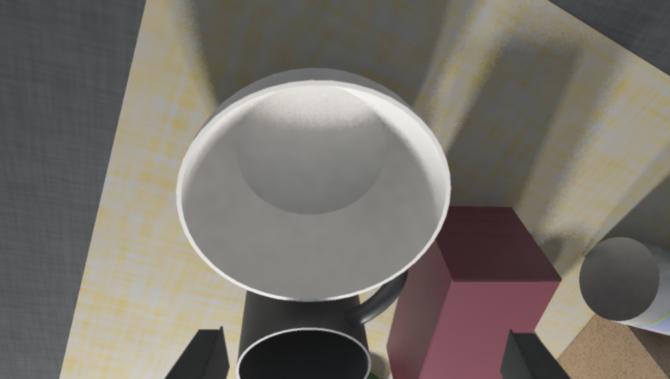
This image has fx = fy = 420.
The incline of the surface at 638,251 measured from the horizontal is 90 deg.
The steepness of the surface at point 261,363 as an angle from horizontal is 89 deg.
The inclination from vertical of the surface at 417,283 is 0 deg.
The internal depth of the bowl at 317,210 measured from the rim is 0.046 m.
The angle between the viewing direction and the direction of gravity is 35 deg.
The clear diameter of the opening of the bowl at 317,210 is 0.109 m.
